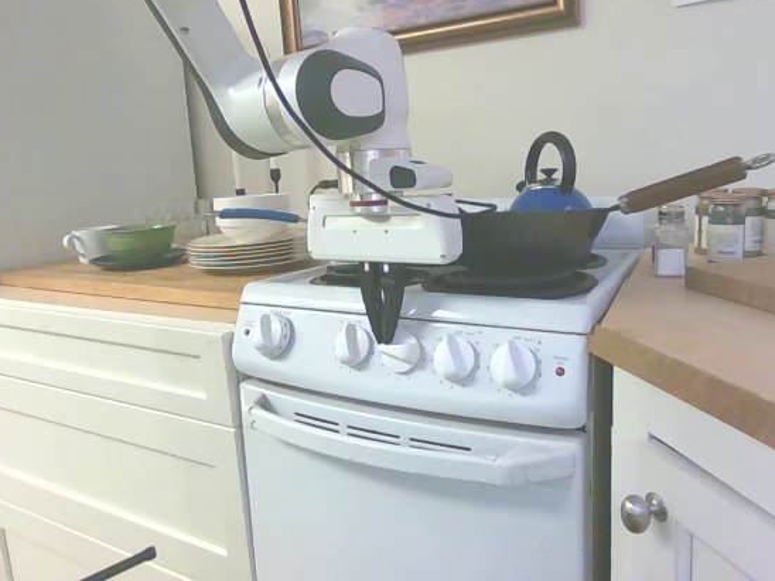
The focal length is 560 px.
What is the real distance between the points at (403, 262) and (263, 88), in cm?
24.1
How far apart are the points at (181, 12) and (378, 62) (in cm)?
19.2
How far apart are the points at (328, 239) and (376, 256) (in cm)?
7.2
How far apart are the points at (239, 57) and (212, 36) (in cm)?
3.7
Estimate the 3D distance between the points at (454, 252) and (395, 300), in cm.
10.1
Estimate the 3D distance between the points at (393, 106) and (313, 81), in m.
0.114
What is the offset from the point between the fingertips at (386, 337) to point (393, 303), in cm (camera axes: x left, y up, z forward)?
-0.9, 4.2, -1.6
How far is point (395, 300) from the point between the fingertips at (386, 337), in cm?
4.8
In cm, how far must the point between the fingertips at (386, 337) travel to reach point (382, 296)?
5.3
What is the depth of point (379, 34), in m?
0.594
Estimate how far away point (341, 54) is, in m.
0.538
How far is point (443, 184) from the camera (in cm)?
60.0
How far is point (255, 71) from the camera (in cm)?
56.3
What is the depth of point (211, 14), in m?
0.549
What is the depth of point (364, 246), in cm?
64.1
